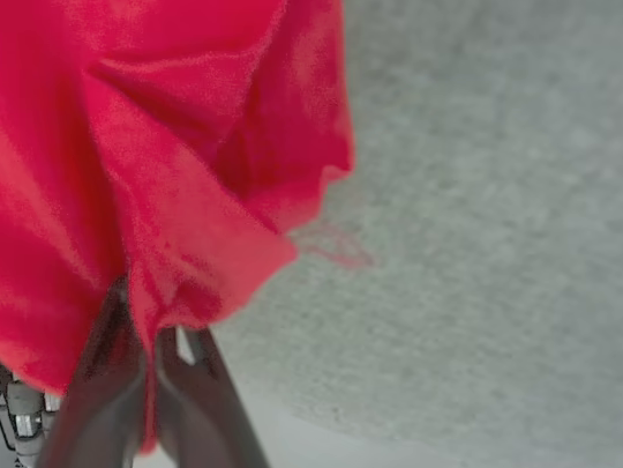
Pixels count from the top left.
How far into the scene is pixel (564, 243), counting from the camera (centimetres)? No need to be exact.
13cm
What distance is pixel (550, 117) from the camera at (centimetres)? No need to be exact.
11cm
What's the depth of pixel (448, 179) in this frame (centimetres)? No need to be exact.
12cm
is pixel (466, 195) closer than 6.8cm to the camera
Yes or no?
No
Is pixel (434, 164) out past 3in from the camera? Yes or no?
Yes
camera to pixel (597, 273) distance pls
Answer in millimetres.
129mm
